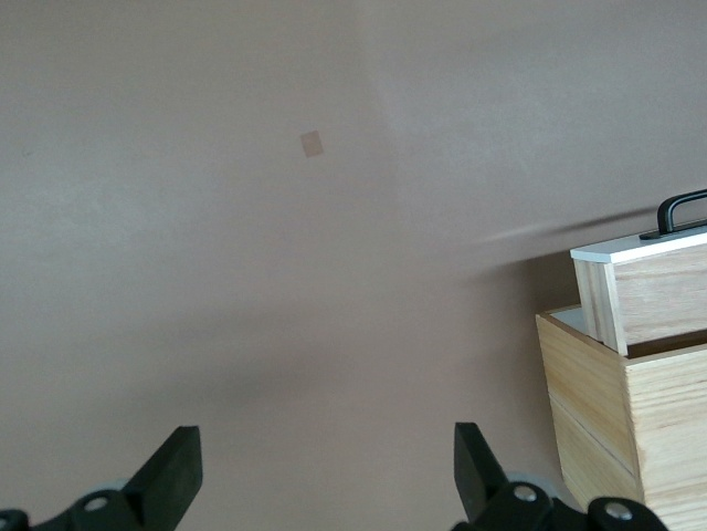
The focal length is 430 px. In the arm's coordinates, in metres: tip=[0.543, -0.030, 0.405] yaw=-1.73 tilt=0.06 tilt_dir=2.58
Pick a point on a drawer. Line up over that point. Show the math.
Drawer: pixel (646, 290)
Where the gripper would land: (356, 273)
Gap right in the picture ≈ 0.306 m
Gap up in the picture ≈ -0.007 m
Picture right, in the arm's axes = (cos(yaw), sin(yaw)) = (cos(-1.73), sin(-1.73)) = (-0.159, -0.987)
Picture up, in the arm's axes = (-sin(yaw), cos(yaw)) = (0.987, -0.159)
Move = gap right · picture right + gap up · picture up = 0.306 · (-0.159, -0.987) + (-0.007) · (0.987, -0.159) = (-0.056, -0.301) m
Target = tip + move = (0.543, -0.030) + (-0.056, -0.301) = (0.487, -0.331) m
Distance to move = √((-0.056)² + (-0.301)²) = 0.306 m
Lined up before the move (within 0.02 m)? 0.306 ≥ 0.02, so no
